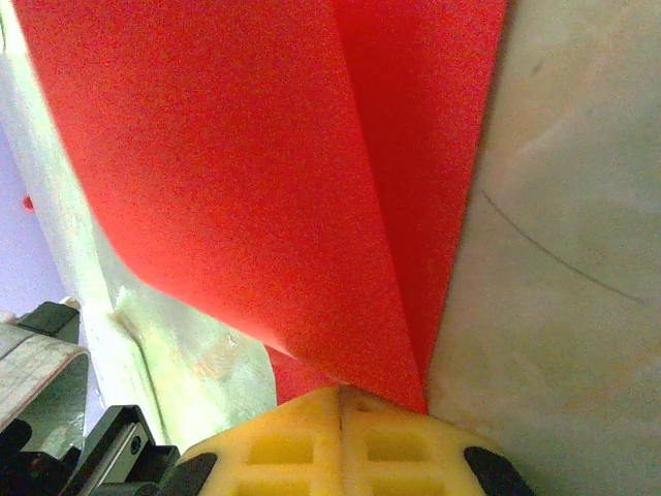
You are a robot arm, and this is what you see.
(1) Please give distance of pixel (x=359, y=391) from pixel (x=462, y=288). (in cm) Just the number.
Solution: 3.7
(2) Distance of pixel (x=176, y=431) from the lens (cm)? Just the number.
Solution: 26.4
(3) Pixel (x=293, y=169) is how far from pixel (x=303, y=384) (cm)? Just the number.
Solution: 6.0
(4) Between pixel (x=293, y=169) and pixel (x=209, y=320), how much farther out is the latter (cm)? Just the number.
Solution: 8.0
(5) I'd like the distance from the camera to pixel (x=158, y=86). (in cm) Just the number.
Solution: 8.8
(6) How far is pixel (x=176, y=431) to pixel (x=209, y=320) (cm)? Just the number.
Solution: 15.8
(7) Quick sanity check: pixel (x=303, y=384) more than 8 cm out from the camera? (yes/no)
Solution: Yes.
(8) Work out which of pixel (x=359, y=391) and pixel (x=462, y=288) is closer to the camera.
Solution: pixel (x=462, y=288)
